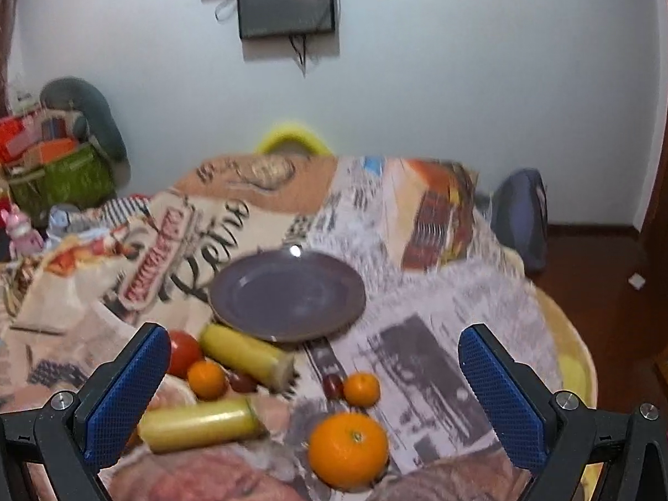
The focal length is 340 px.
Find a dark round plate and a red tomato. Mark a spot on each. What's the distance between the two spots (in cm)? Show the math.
Dark round plate: at (291, 292), depth ≈ 43.5 cm
Red tomato: at (184, 346), depth ≈ 31.4 cm
Offset in the image plane ≈ 10.9 cm
Depth offset = 43.5 - 31.4 = 12.1 cm
Straight-line distance = √(offset in the image plane² + depth offset²) = √(10.9² + 12.1²) = 16.3 cm
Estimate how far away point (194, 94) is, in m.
1.42
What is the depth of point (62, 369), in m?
0.29
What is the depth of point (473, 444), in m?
0.23
